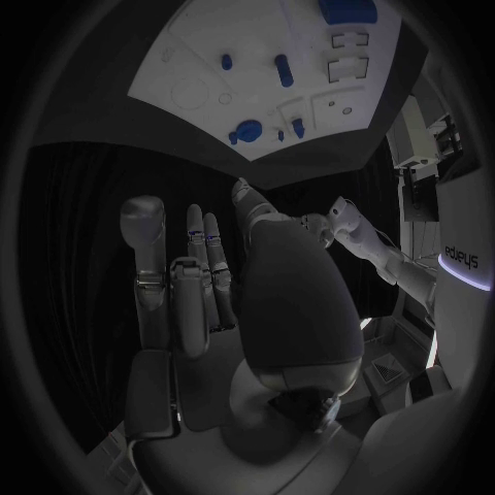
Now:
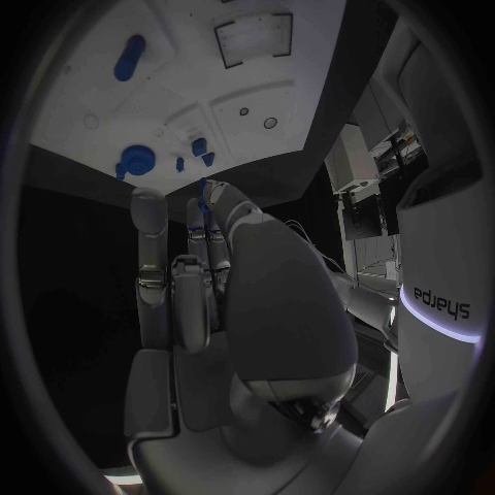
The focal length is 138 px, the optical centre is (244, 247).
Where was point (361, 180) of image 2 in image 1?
[421, 158]
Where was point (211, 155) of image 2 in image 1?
[302, 130]
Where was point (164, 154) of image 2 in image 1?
[270, 127]
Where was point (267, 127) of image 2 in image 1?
[344, 113]
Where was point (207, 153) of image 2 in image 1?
[300, 128]
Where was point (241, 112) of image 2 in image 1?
[330, 104]
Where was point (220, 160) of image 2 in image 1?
[308, 133]
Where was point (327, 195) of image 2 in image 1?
[387, 169]
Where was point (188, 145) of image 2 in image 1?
[289, 123]
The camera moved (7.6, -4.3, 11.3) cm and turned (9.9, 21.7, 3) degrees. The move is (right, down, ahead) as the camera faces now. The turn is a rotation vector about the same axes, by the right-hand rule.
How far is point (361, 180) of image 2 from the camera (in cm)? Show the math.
Match in image 1: (421, 158)
Lens distortion: too large to triangulate
Estimated depth ≈ 105.2 cm
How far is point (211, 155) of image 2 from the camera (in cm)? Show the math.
Match in image 1: (302, 130)
Lens distortion: too large to triangulate
Estimated depth ≈ 23.2 cm
